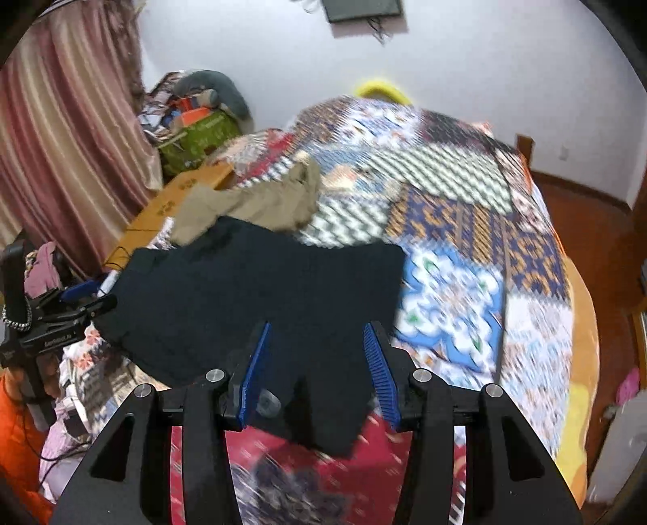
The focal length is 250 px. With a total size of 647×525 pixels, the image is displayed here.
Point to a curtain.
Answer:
(61, 141)

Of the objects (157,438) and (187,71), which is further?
(187,71)

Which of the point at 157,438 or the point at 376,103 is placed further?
the point at 376,103

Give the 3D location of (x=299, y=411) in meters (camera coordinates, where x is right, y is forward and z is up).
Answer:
(-0.013, 0.163, -0.106)

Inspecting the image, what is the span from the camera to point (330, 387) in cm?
18.0

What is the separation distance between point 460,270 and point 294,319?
0.19 m

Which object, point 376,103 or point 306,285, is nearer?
point 306,285

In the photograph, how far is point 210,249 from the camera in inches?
12.79

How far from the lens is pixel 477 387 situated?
176 mm

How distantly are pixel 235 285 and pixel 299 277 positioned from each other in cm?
7.4

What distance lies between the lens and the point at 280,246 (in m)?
0.29

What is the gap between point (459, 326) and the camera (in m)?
0.22

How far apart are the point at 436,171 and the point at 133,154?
6.090 feet

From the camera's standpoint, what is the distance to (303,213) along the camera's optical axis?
13.51 inches

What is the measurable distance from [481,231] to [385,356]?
306 mm

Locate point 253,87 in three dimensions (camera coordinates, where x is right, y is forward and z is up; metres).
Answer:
(-0.434, 1.349, 1.231)

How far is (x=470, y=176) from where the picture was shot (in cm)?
37.1

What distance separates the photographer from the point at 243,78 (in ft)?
4.25
